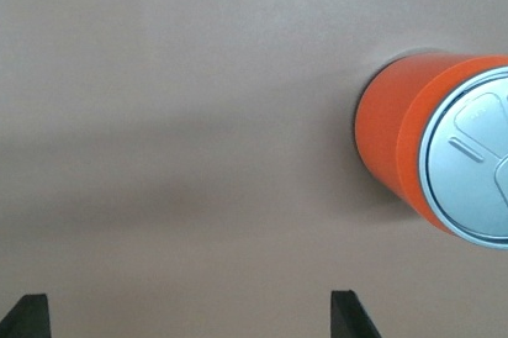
Work out how far left or right the orange can is from the claw. Give it in centimetres. Return JSON. Count right as positive.
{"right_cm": 25.2}
please estimate depth for the orange can
Give it in centimetres. Return JSON.
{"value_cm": 41.9}
